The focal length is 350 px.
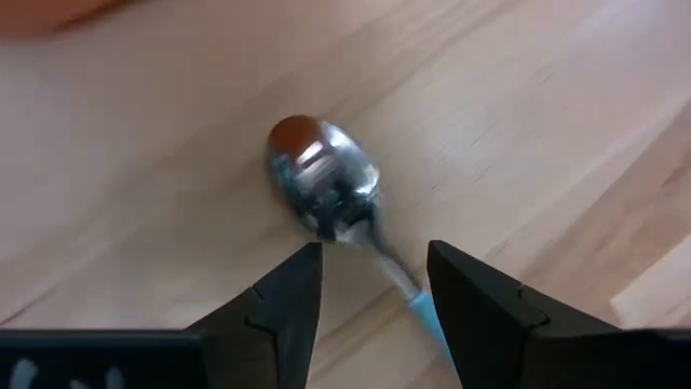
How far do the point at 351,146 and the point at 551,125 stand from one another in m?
0.07

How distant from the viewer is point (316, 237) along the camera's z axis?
11.5 centimetres

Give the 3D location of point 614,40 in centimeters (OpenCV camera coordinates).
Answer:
(9.9, -5.8, 12.9)

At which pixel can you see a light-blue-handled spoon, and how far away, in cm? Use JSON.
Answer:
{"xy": [323, 185], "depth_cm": 10.9}

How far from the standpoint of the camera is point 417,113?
0.391 feet

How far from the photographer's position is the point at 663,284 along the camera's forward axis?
0.439 feet

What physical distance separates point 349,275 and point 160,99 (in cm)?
8.1

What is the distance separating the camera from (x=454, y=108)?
12.1 cm

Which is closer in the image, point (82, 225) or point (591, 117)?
point (82, 225)

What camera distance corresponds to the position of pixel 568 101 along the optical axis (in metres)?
0.13

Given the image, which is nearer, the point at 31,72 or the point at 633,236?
the point at 31,72

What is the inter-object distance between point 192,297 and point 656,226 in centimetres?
17.1

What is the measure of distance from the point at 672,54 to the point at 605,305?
99 millimetres

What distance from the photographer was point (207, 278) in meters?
0.11

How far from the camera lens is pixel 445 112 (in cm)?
12.0

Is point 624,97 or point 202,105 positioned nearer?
point 202,105

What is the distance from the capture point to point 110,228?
10.7 centimetres

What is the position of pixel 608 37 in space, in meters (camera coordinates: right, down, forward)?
(0.097, -0.059, 0.128)
